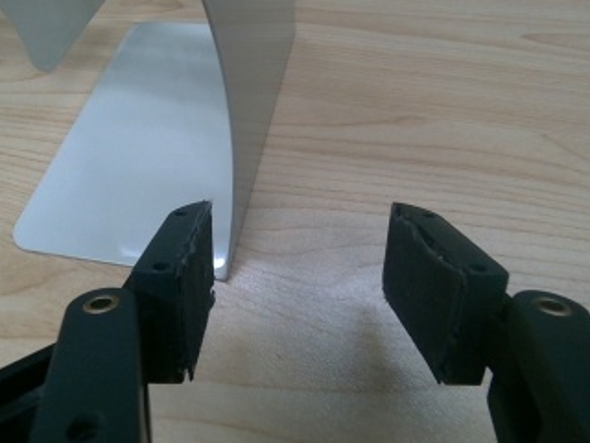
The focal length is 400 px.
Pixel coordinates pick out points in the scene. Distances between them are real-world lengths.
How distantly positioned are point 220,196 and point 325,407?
8.0 cm

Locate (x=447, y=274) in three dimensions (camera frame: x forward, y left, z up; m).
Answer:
(0.076, -0.028, -0.010)

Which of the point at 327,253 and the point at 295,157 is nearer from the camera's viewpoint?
the point at 327,253

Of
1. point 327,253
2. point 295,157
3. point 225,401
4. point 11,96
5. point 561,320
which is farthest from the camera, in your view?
point 11,96

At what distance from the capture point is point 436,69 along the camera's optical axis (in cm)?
18.3

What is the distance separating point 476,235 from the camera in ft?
0.46

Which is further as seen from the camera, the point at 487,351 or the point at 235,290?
the point at 235,290

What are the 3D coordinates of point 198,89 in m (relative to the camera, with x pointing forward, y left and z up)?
(0.181, 0.045, 0.061)

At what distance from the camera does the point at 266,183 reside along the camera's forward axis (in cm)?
15.2

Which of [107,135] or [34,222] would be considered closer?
[34,222]

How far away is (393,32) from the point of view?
0.20m

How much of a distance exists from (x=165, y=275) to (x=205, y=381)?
59 millimetres

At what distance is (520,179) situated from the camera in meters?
0.15

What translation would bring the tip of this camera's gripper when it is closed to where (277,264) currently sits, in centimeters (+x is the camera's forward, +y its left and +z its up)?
(2.2, 0.7, -0.8)

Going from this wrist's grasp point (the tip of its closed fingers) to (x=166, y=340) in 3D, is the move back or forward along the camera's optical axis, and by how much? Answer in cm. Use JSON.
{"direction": "back", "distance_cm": 3.9}

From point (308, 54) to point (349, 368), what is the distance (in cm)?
14.4

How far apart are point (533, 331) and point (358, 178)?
96mm

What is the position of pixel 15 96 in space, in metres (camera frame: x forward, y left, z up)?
(0.183, 0.135, 0.060)

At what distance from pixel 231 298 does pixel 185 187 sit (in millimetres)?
50

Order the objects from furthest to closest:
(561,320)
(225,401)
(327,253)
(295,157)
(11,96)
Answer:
(11,96)
(295,157)
(327,253)
(225,401)
(561,320)

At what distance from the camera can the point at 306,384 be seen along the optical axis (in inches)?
4.53

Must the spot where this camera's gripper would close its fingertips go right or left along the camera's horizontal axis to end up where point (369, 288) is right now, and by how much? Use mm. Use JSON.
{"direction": "right", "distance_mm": 23}

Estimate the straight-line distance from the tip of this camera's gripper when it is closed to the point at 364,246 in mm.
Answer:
34

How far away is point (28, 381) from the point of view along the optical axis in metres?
0.06

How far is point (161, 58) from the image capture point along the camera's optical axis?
0.19 m

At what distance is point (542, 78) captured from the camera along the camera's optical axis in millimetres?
178

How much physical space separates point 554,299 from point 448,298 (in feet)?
0.05
